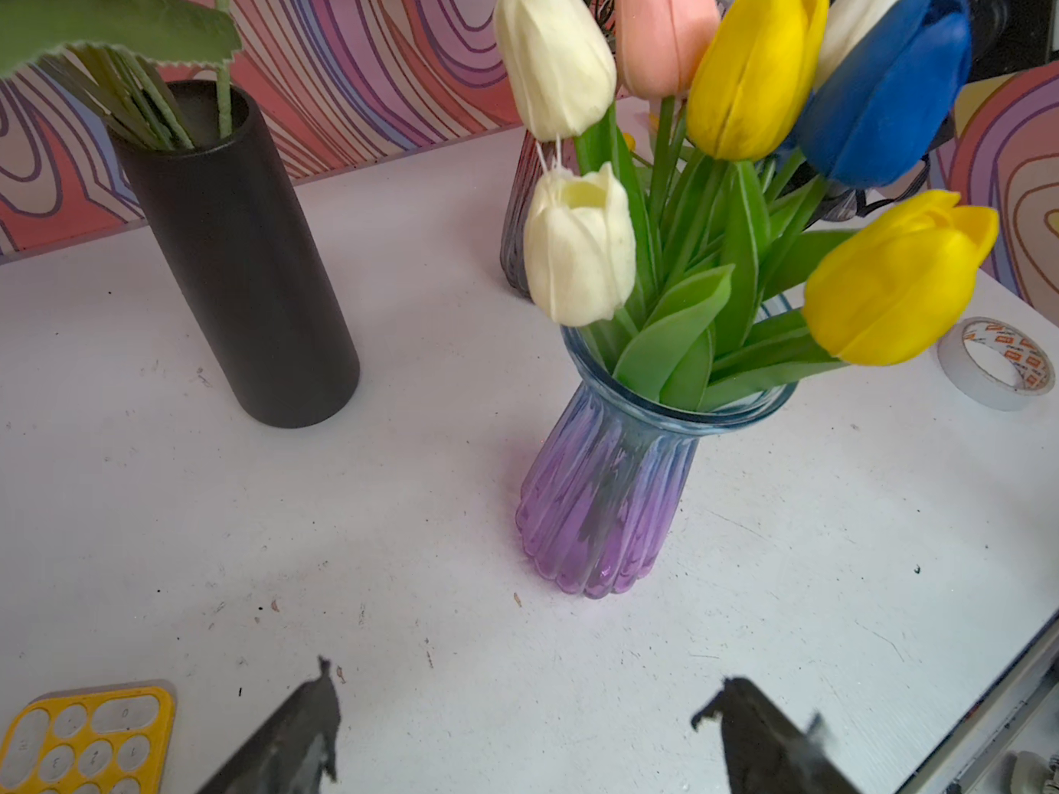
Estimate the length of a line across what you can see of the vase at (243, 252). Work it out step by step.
Actual span ≈ 7.9 cm
Edge pixels: (177, 281), (307, 226)
Span in the image = √((307 − 177)² + (281 − 226)²) = 141 px
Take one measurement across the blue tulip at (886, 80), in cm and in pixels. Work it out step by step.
Actual span ≈ 3.0 cm
Edge pixels: (852, 50), (939, 126)
Span in the image = √((939 − 852)² + (126 − 50)²) = 116 px
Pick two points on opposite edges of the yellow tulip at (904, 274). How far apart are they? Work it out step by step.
Actual span ≈ 3.2 cm
Edge pixels: (869, 225), (945, 332)
Span in the image = √((945 − 869)² + (332 − 225)²) = 131 px
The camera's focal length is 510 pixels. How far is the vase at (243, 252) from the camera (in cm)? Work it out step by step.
Distance from the camera = focal length × actual span / span in the image = 510 × 7.9 / 141 = 28.6 cm
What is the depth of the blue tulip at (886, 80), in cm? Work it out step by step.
Distance from the camera = focal length × actual span / span in the image = 510 × 3.0 / 116 = 13.2 cm
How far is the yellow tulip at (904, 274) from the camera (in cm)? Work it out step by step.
Distance from the camera = focal length × actual span / span in the image = 510 × 3.2 / 131 = 12.5 cm
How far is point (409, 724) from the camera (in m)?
0.32
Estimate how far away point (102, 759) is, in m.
0.29
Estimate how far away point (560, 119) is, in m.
0.16
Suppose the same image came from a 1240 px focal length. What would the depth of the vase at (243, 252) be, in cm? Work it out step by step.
Distance from the camera = focal length × actual span / span in the image = 1240 × 7.9 / 141 = 69.5 cm
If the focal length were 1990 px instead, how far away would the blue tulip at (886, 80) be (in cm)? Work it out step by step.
Distance from the camera = focal length × actual span / span in the image = 1990 × 3.0 / 116 = 51.5 cm
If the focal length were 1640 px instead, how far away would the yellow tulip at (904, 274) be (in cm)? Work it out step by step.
Distance from the camera = focal length × actual span / span in the image = 1640 × 3.2 / 131 = 40.1 cm
